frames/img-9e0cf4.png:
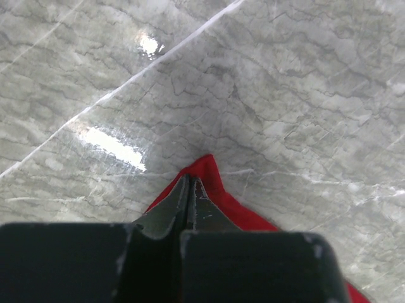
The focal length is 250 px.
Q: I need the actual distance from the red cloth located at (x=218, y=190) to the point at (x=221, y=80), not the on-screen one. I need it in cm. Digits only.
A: 6.7
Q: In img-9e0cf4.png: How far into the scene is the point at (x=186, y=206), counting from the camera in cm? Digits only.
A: 10.0
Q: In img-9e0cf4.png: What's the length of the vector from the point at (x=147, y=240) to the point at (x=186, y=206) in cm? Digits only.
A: 5.9
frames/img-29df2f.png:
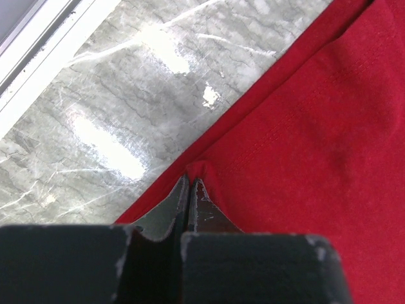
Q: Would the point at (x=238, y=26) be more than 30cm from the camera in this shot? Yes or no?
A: No
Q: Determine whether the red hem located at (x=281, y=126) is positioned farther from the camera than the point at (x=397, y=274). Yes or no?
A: No
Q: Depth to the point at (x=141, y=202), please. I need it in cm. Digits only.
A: 15.9
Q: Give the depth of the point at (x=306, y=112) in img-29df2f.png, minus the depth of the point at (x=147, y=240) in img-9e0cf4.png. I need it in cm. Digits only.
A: 11.4
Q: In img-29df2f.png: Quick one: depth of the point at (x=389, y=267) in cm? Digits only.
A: 19.4
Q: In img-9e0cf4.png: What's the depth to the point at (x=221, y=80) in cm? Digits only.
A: 13.6
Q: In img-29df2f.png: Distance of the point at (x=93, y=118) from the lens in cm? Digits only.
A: 14.6
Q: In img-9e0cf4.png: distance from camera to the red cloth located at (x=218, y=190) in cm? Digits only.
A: 15.8
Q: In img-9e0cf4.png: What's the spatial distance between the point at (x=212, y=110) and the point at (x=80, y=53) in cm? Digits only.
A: 7.5
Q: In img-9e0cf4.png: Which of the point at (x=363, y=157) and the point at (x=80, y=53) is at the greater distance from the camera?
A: point at (x=363, y=157)
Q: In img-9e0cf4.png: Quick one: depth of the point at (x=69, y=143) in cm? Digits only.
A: 14.1
